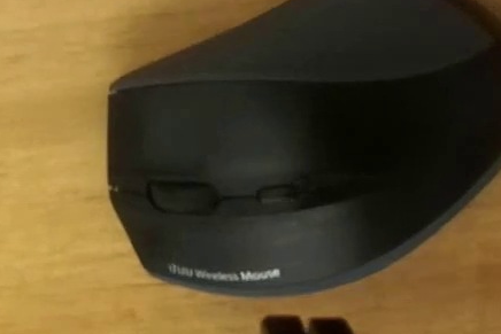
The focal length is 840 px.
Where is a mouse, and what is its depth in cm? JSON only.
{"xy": [314, 134], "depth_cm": 18.5}
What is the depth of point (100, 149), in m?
0.227
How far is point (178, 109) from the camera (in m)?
0.195
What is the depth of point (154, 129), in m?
0.200
